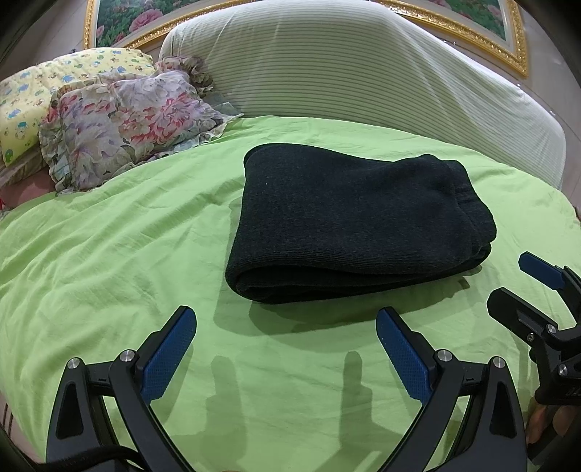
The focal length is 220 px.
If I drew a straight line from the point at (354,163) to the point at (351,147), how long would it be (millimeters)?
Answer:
About 223 mm
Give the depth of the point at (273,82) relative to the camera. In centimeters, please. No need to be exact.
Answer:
About 47 cm
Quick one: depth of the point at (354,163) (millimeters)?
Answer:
About 219 mm
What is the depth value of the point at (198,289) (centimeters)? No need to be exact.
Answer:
About 18 cm
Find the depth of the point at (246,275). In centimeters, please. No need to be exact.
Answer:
About 14 cm
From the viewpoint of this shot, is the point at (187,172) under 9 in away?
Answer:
No
